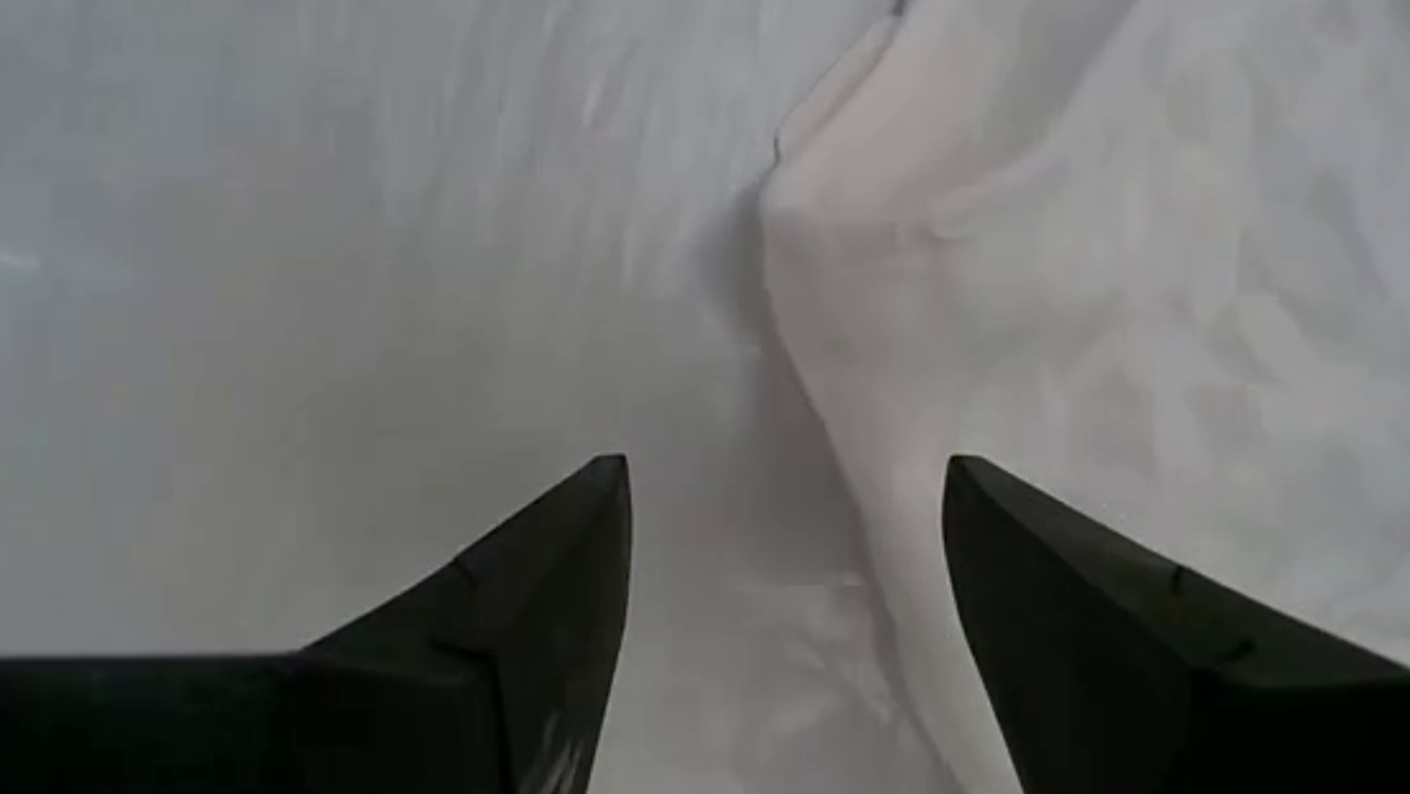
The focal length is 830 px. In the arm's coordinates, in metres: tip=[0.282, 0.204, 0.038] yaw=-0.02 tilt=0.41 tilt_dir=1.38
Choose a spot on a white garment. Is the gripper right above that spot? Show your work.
White garment: at (1141, 199)
Going straight down, the gripper lands at: (747, 467)
Error right in the image ≈ 0.073 m
Error up in the image ≈ 0.049 m
Image right, in the arm's axes = (cos(yaw), sin(yaw)) = (cos(-0.02), sin(-0.02)) = (1.000, -0.020)
Image up, in the arm's axes = (-sin(yaw), cos(yaw)) = (0.020, 1.000)
Move = error right × image right + error up × image up = 0.073 × (1.000, -0.020) + 0.049 × (0.020, 1.000) = (0.074, 0.048) m
Target = tip + move = (0.282, 0.204) + (0.074, 0.048) = (0.356, 0.252) m
Length of the move = √(0.074² + 0.048²) = 0.088 m
Lined up (within 0.02 m)? 0.088 ≥ 0.02, so no
